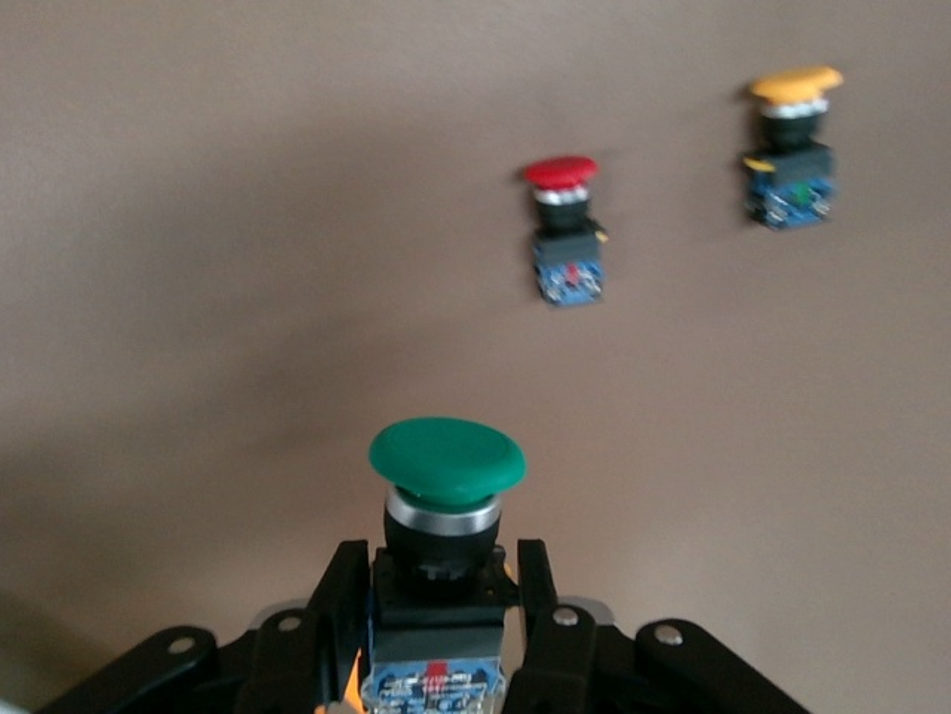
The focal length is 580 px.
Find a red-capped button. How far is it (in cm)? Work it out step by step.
Pixel: (566, 171)
Edges: (525, 173), (595, 173)
Apparent size = 595 - 525 = 70 px
Physical size ≈ 3.7 cm
Depth = focal length · physical size / apparent size = 580 · 3.7 / 70 = 30.7 cm
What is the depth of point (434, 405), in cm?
37.7
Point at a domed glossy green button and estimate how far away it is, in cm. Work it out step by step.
Pixel: (450, 461)
Edges: (386, 428), (507, 489)
Apparent size = √((507 - 386)² + (489 - 428)²) = 136 px
Physical size ≈ 3.4 cm
Depth = focal length · physical size / apparent size = 580 · 3.4 / 136 = 14.5 cm
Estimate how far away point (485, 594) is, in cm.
14.0
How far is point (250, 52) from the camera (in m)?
0.282
